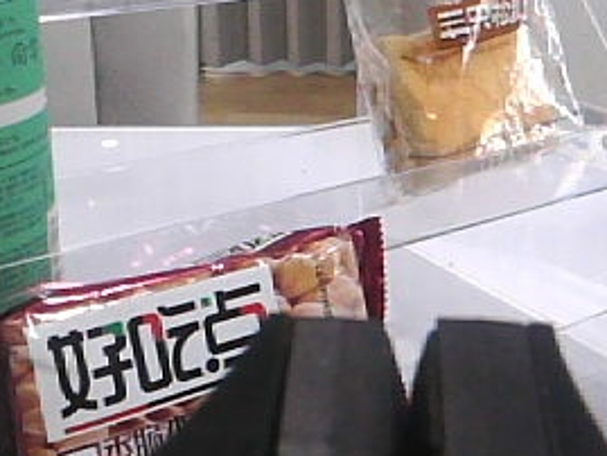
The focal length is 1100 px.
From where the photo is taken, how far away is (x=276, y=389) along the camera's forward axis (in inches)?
3.99

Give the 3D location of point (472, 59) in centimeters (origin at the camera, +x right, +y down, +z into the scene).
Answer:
(7.3, -7.3, 47.1)

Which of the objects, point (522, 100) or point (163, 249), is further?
point (522, 100)

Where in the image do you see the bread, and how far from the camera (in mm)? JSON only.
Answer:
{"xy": [454, 73], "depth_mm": 468}

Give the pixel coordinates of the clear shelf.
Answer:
[249,183]

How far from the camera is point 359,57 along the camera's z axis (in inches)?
19.12

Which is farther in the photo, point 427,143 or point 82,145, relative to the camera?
point 82,145

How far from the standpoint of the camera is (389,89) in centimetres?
47.1

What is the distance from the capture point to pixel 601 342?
570 mm

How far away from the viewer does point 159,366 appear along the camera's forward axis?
0.35 m

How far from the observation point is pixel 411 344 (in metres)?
0.58

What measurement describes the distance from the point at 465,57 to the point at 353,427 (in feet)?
1.28

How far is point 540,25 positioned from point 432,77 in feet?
0.23

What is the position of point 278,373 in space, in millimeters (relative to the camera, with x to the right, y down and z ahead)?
(-2, 13, 104)

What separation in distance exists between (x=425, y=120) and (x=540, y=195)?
6.5 centimetres

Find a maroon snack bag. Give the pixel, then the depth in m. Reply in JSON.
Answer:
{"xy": [161, 375], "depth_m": 0.350}

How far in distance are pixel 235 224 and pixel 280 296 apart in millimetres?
36

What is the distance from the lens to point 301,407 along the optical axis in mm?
99

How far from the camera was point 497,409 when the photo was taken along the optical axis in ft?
0.31
